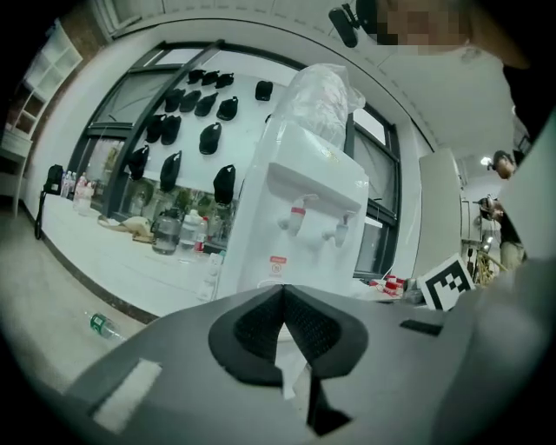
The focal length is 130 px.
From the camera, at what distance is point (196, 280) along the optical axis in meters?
0.46

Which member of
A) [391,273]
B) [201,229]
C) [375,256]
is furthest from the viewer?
[375,256]

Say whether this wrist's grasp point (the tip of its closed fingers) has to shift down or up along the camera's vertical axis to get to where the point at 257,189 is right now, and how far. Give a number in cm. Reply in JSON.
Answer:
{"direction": "up", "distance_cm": 10.5}

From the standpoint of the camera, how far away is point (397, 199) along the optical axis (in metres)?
1.23

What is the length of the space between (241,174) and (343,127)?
697mm

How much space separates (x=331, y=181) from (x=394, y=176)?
68.75 inches

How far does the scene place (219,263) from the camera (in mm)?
500

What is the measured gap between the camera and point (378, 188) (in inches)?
46.82

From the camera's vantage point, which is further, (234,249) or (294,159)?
(294,159)

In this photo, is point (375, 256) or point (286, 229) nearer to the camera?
point (286, 229)

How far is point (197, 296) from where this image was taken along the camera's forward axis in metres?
0.38

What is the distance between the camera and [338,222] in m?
0.31

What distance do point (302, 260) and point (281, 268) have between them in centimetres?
5.0

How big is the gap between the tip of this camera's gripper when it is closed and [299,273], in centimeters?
17.5

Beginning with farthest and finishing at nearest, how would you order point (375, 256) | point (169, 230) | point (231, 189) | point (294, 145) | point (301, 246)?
point (375, 256) → point (231, 189) → point (169, 230) → point (301, 246) → point (294, 145)

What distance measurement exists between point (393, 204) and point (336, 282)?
1.57m

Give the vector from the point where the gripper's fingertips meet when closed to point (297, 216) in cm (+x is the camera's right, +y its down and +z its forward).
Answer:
(2.2, -6.0, 10.1)

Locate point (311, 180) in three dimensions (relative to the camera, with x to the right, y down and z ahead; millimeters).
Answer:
(62, -79, 242)

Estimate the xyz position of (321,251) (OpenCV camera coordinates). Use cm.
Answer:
(9.8, 7.1, 29.1)

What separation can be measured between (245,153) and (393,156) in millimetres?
1781

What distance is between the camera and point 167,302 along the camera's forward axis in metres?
0.30

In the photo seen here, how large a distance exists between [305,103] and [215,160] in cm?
73.5

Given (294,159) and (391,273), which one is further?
(391,273)

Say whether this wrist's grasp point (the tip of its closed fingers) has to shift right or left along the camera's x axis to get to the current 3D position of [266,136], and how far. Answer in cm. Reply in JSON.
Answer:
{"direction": "left", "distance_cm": 3.1}

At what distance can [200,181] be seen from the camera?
79.4 centimetres

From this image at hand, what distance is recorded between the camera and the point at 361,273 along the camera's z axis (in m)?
1.11

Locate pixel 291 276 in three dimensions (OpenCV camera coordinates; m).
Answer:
(0.026, 0.118, 0.264)
